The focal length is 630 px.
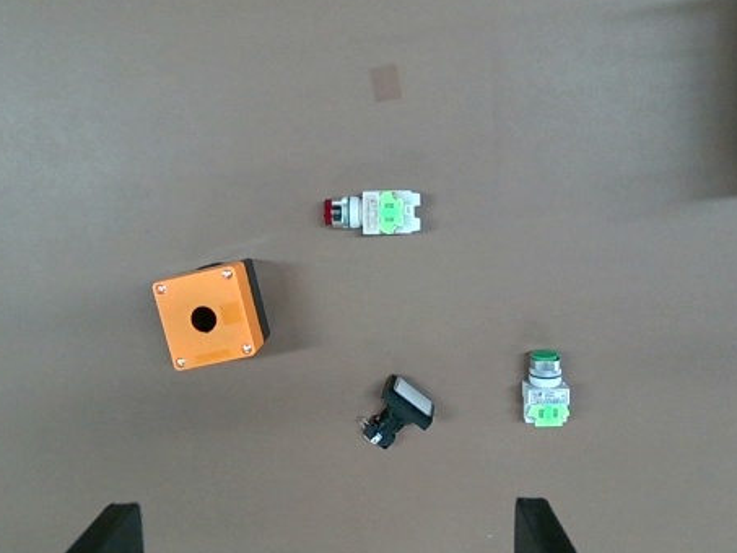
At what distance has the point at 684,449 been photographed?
1.901 ft

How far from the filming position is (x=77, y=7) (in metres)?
0.546

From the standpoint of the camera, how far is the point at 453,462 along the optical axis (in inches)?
23.33

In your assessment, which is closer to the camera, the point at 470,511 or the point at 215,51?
the point at 215,51

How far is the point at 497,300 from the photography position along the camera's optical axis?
1.861 feet

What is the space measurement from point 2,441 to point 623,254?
2.007ft

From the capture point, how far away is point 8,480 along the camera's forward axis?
0.617m

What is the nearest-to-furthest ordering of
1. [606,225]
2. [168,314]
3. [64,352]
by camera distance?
[168,314] → [606,225] → [64,352]

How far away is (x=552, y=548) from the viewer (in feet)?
0.403

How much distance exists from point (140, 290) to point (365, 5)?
323mm

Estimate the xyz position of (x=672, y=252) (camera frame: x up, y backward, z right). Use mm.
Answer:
(21, -553, 269)

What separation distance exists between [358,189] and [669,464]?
38.4cm

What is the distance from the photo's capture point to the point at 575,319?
56.7 centimetres

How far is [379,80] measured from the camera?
1.782 feet

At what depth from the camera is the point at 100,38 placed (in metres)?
0.549

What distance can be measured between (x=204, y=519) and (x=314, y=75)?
43.2 cm

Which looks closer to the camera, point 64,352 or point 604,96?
point 604,96

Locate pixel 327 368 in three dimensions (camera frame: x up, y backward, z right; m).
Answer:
(-0.085, -0.584, -0.038)

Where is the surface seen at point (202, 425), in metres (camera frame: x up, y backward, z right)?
(-0.141, -0.599, -0.157)

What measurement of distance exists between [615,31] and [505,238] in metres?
0.197

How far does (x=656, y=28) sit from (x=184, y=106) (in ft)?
1.346

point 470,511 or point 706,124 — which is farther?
point 470,511

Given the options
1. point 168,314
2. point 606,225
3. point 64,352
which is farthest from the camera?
point 64,352
